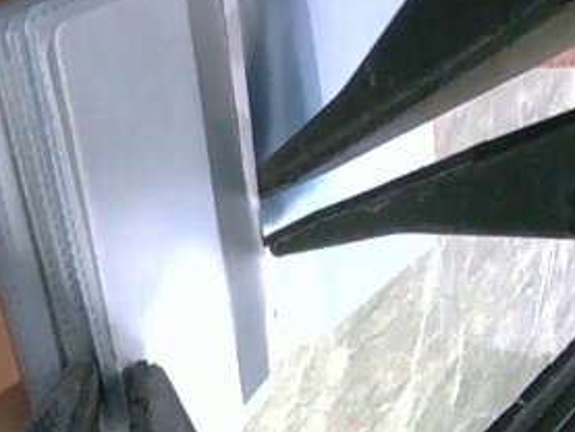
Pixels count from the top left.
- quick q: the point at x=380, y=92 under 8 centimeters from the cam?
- Nope
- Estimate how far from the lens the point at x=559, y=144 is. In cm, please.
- 12.3 centimeters
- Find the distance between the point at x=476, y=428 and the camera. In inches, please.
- 13.2 inches
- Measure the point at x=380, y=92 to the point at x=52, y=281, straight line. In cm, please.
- 6.0 centimeters
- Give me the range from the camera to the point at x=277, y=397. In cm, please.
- 22.3 centimeters
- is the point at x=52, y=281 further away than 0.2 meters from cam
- Nope
